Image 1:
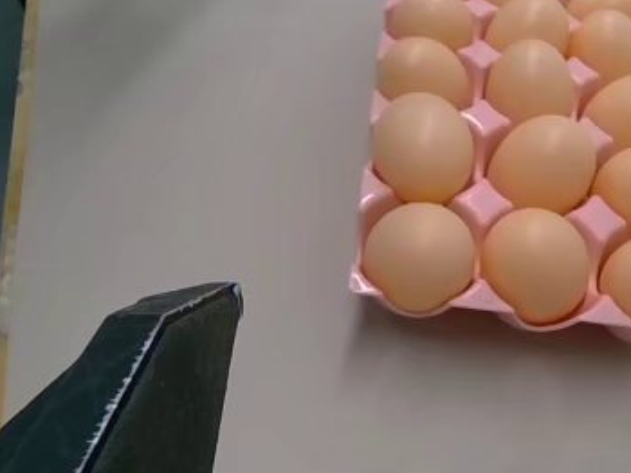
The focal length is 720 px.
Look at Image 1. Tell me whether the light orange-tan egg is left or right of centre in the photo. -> right
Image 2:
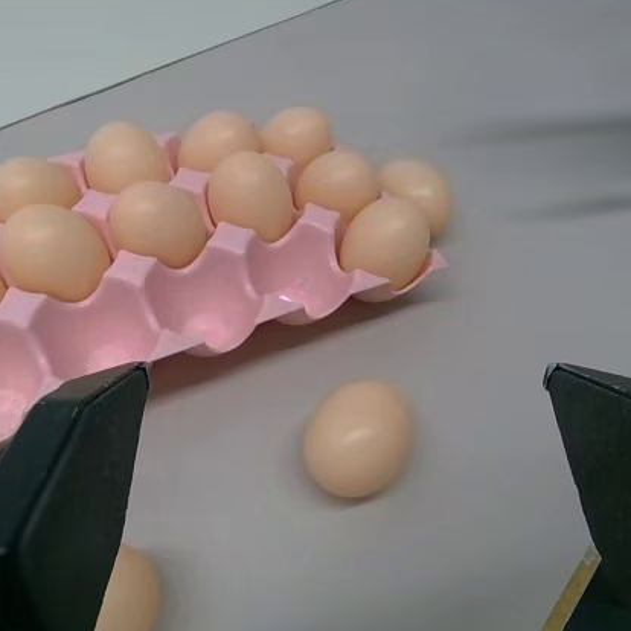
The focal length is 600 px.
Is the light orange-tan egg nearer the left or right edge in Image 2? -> left
